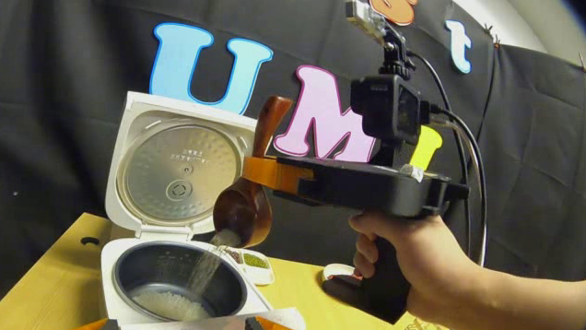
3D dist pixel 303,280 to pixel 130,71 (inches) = 31.8
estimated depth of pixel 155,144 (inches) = 14.7
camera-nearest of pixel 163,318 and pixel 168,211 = pixel 163,318
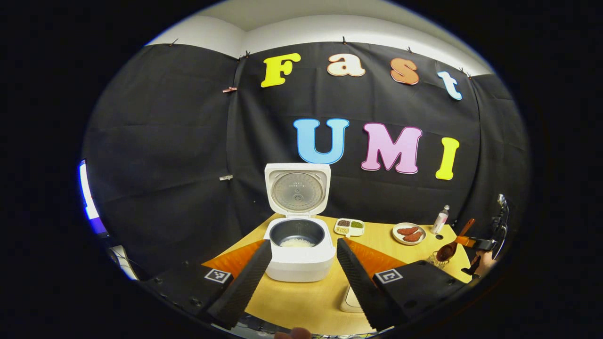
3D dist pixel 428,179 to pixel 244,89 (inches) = 56.4
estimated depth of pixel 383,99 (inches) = 26.5
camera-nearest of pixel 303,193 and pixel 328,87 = pixel 303,193
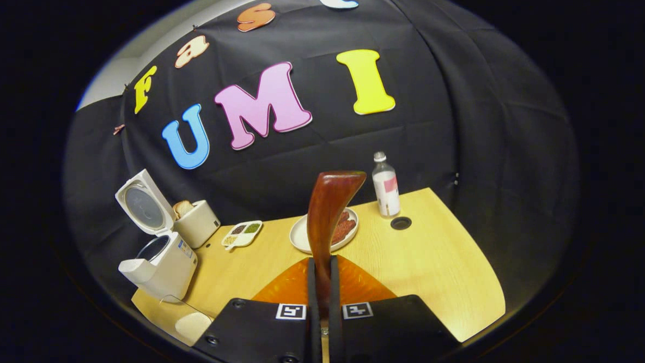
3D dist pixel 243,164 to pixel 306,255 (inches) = 20.0
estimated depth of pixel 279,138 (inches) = 25.3
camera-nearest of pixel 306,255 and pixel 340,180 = pixel 340,180
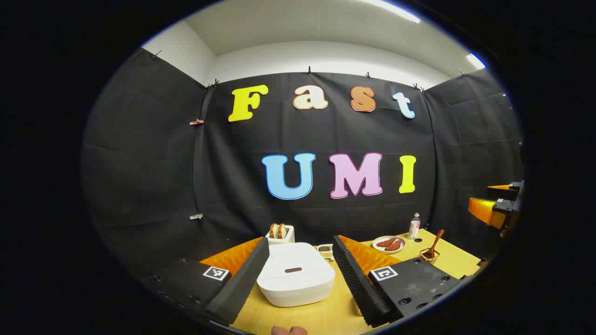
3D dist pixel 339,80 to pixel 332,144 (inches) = 23.6
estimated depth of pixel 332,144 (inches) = 35.2
